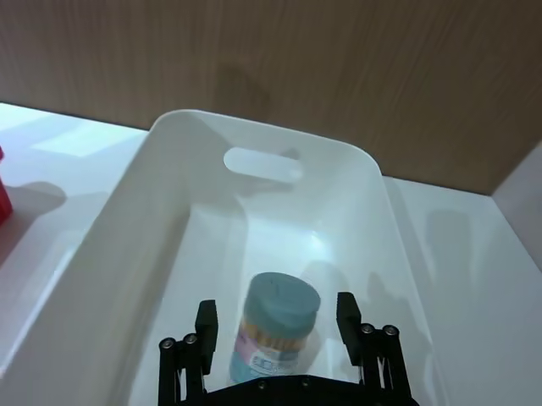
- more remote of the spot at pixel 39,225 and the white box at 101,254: The spot at pixel 39,225.
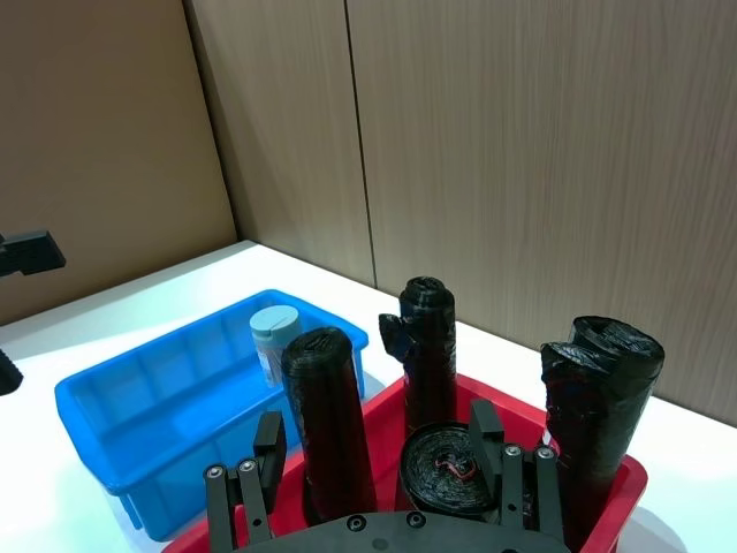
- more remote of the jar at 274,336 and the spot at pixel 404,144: The spot at pixel 404,144.
